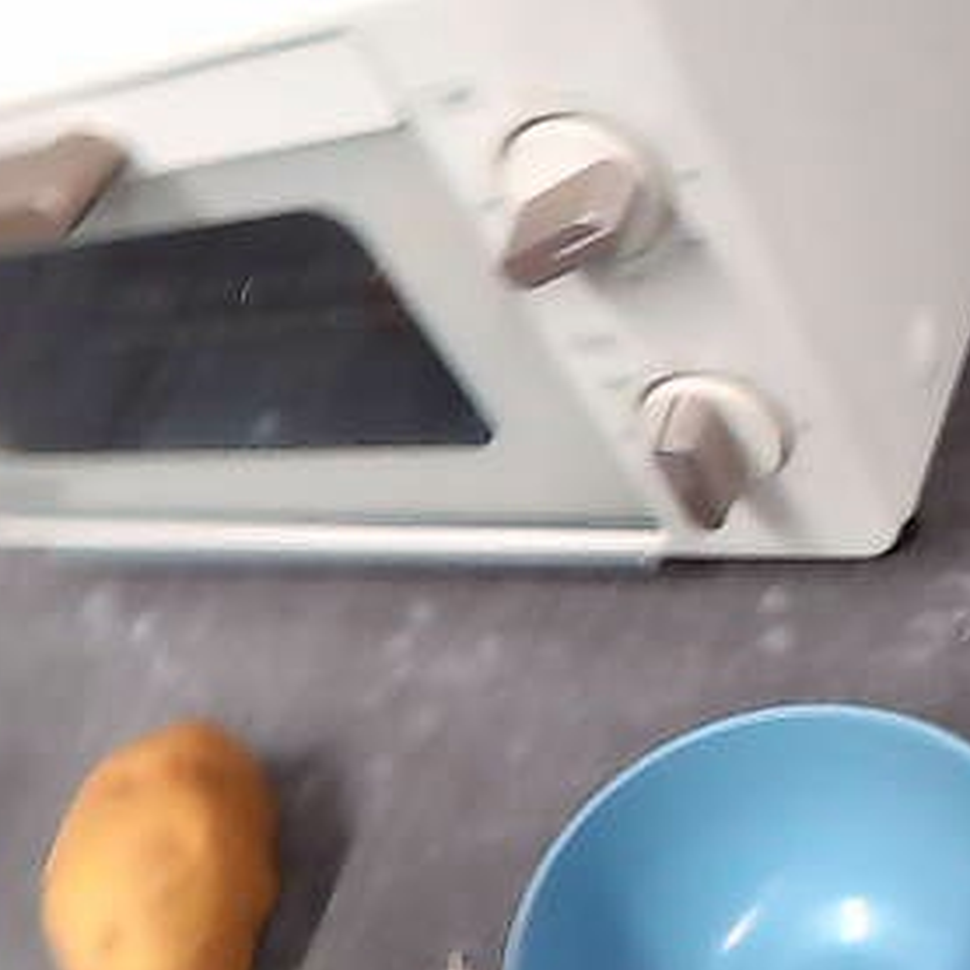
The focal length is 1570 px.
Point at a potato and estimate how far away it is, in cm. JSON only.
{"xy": [162, 856], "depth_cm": 43.3}
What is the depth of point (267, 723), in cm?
52.3
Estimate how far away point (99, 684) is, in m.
0.578
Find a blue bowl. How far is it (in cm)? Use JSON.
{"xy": [793, 968], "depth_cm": 37.8}
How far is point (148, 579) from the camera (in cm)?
60.0
